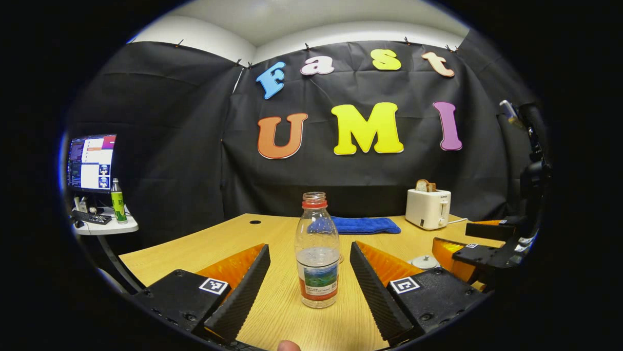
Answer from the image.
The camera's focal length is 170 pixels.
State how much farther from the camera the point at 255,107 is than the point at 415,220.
40.1 cm farther.
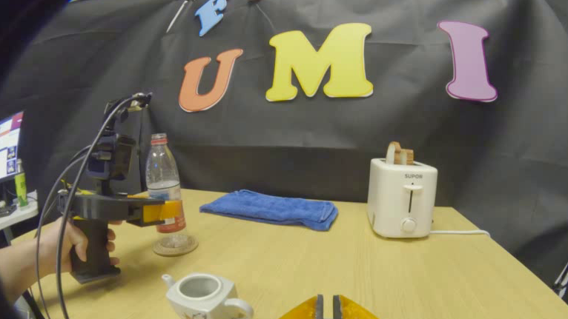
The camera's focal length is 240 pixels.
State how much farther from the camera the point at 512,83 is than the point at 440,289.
17.3 cm farther.
